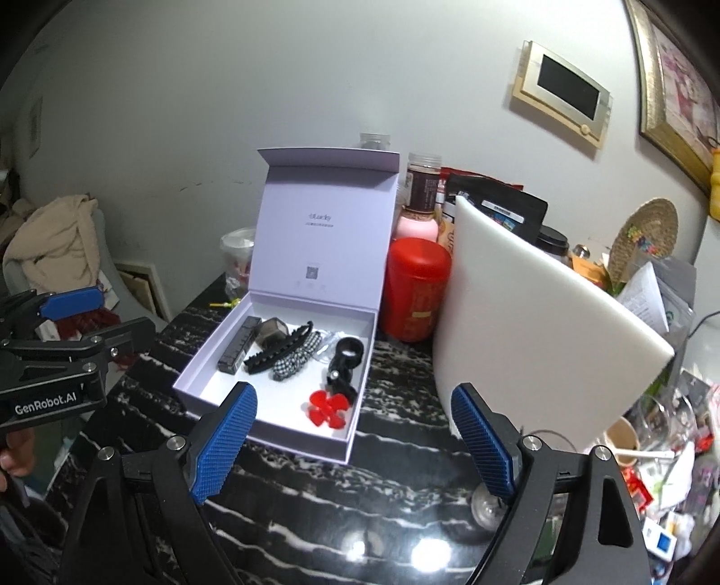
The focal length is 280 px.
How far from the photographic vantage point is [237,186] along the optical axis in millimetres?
594

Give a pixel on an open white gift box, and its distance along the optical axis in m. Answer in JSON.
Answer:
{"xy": [198, 374], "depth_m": 0.325}

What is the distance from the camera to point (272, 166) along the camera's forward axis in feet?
1.386

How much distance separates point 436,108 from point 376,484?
0.619 metres

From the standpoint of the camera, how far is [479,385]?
282 mm

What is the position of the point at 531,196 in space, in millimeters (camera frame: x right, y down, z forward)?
(233, -146, 292)

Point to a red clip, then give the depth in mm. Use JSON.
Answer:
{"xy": [326, 405], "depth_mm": 314}

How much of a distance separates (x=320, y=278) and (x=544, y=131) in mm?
547

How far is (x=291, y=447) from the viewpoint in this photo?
0.284 meters

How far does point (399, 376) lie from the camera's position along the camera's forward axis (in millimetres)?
395

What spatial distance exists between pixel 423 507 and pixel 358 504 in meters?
0.071

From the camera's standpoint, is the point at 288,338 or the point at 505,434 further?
the point at 288,338

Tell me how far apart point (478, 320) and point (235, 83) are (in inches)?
27.36

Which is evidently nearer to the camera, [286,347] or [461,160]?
[286,347]

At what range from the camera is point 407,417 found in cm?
33.8

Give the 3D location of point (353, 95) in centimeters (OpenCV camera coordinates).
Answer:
(-0.4, -42.2, 43.6)

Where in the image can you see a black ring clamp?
(344, 360)

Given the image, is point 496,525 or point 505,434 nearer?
point 505,434

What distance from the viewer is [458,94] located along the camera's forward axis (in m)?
0.392

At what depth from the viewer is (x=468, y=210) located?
0.297m
